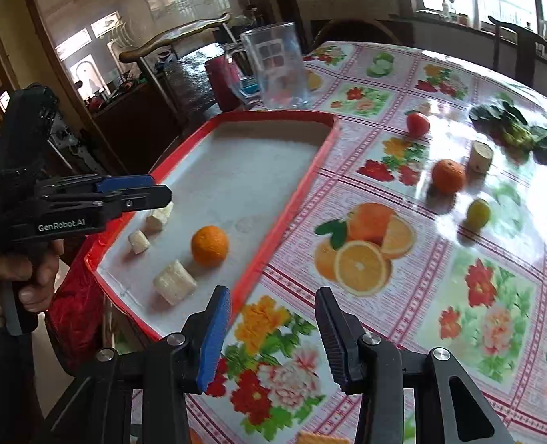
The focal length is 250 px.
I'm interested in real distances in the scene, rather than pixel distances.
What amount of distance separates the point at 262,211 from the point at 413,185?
0.157m

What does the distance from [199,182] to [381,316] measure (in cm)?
25.8

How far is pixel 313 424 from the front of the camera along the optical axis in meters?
0.115

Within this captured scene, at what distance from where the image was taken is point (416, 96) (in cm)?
31.7

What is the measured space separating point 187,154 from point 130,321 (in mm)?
247

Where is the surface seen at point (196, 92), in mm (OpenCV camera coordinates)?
(-246, -420, 688)

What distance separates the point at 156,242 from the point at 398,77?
465mm

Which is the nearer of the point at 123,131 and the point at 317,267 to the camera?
the point at 317,267

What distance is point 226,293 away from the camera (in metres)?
0.111

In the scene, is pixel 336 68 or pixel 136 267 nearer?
pixel 136 267

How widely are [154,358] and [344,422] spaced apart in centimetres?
12.7

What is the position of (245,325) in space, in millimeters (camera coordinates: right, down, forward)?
(-21, 78, 174)

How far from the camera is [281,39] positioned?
0.274 metres

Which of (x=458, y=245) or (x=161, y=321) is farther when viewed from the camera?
(x=161, y=321)

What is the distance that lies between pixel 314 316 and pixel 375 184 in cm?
14.5

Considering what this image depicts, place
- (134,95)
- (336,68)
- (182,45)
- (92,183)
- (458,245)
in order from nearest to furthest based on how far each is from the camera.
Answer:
(458,245) → (92,183) → (336,68) → (182,45) → (134,95)

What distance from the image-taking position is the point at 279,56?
0.296 metres

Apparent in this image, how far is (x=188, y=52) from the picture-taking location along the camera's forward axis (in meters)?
0.647

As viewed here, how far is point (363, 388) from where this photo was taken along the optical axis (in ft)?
0.200

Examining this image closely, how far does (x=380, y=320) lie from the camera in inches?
5.90

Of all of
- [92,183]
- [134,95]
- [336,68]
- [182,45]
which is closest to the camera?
[92,183]

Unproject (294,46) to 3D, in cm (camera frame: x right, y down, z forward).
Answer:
(3.0, -25.2, 28.6)

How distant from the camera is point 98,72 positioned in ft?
10.428
